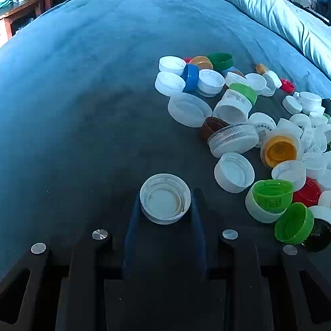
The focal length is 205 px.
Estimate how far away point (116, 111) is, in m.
0.17
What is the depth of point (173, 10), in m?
0.44
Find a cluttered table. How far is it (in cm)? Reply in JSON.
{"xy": [24, 5], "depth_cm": 69.3}
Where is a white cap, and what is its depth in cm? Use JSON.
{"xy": [165, 202], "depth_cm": 11.4}
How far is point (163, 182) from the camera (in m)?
0.12
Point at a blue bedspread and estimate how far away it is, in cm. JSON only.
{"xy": [45, 118], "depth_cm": 14.9}
